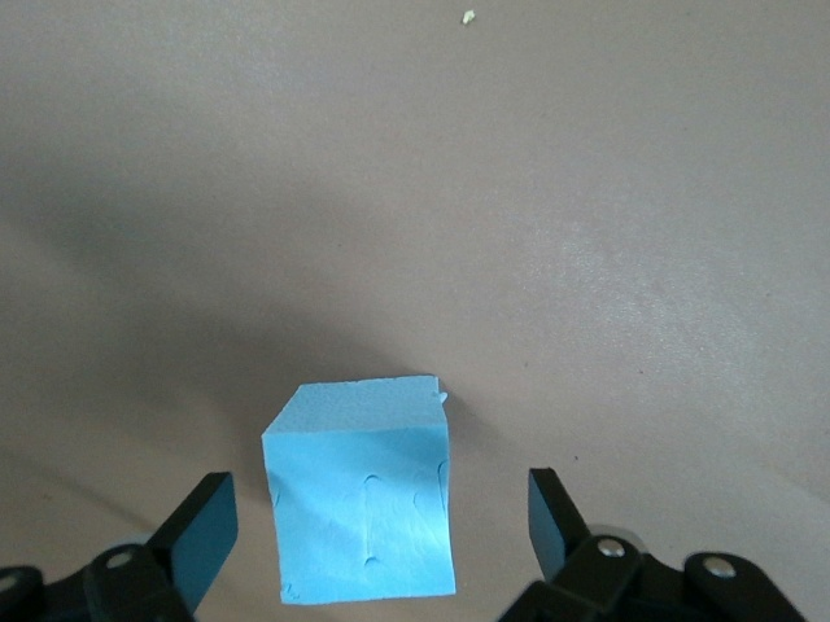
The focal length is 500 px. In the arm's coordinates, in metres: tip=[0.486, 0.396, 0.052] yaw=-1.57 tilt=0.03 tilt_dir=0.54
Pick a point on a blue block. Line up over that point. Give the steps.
Blue block: at (363, 490)
Where the gripper would land: (385, 495)
Gap right in the picture ≈ -0.004 m
Gap up in the picture ≈ 0.012 m
Picture right, in the arm's axes = (cos(yaw), sin(yaw)) = (cos(-1.57), sin(-1.57)) = (0.001, -1.000)
Picture up, in the arm's axes = (-sin(yaw), cos(yaw)) = (1.000, 0.001)
Move = gap right × picture right + gap up × picture up = -0.004 × (0.001, -1.000) + 0.012 × (1.000, 0.001) = (0.012, 0.004) m
Goal = tip + move = (0.486, 0.396) + (0.012, 0.004) = (0.498, 0.400) m
Length of the move = √(0.012² + 0.004²) = 0.013 m
Lined up to begin with (within 0.02 m)? 0.013 < 0.02, so yes
